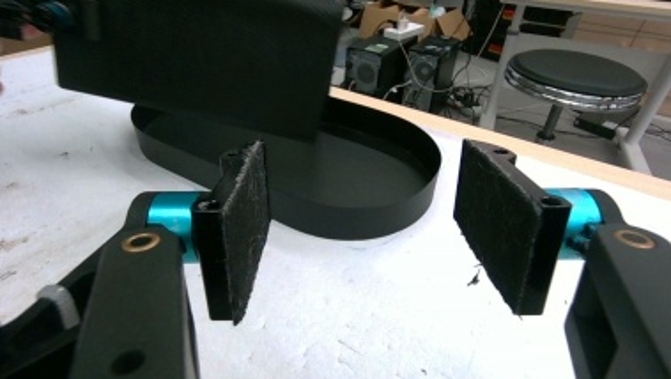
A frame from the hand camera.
Say how far the surface at (291,266) is from the case at (197,50). Answer in mm. Use a full sentence. The actual distance between the surface at (291,266) and the case at (197,50) is close to 157 mm.
For this image, determine the depth of the case at (197,50). Answer in mm. Use a full sentence. The z-distance from the camera to the case at (197,50) is 257 mm.
Determine whether the surface at (291,266) or the surface at (354,20) is closer to the camera. Use a full sentence. Of the surface at (291,266) and the surface at (354,20), the camera is closer to the surface at (291,266).
Let me know the depth of the surface at (478,238). Answer in mm. Use a full sentence. Along the camera's viewing axis, the surface at (478,238) is 101 mm out.
